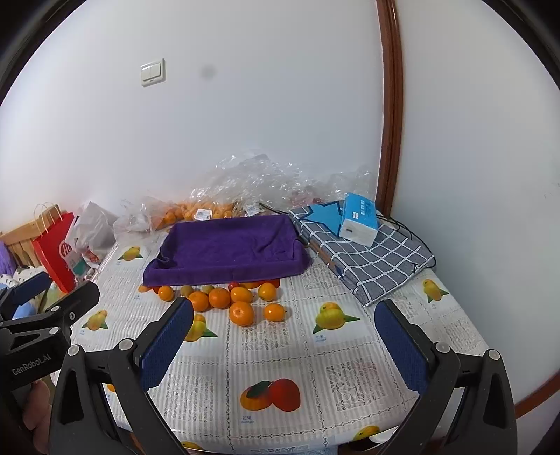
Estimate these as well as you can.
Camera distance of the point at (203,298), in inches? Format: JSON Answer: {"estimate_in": 14.4}
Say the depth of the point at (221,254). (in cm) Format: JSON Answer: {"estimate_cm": 50.1}
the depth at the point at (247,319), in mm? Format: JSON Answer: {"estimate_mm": 330}
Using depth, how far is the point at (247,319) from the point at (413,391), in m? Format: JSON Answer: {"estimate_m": 0.293}
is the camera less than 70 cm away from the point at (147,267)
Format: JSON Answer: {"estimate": true}
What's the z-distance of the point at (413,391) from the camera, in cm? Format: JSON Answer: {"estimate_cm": 21.7}
